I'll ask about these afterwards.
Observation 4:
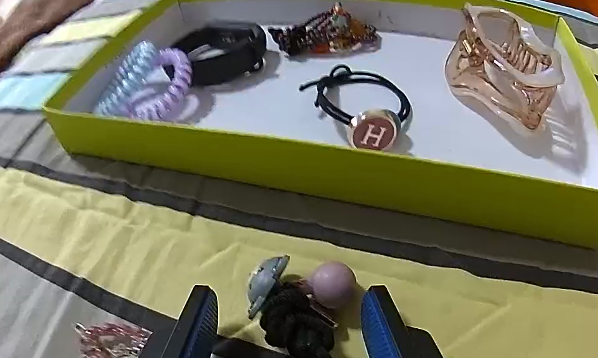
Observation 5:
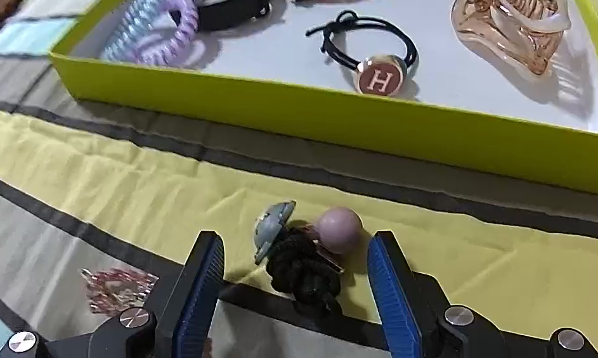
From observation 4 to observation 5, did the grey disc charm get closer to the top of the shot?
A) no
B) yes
B
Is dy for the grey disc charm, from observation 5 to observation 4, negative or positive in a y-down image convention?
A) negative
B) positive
B
